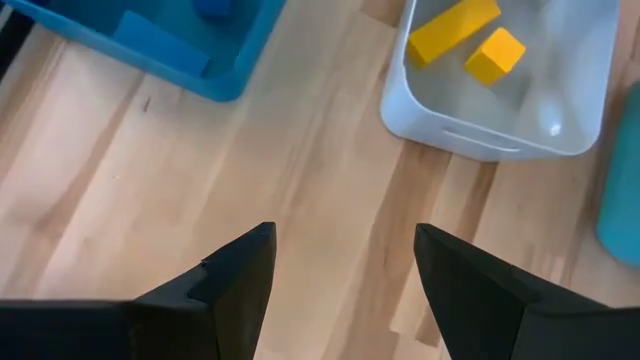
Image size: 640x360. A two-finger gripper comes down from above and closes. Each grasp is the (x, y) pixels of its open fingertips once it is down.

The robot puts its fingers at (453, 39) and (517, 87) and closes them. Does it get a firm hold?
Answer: No

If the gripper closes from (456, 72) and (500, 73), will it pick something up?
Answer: No

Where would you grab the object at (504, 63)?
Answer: [[476, 97], [493, 26]]

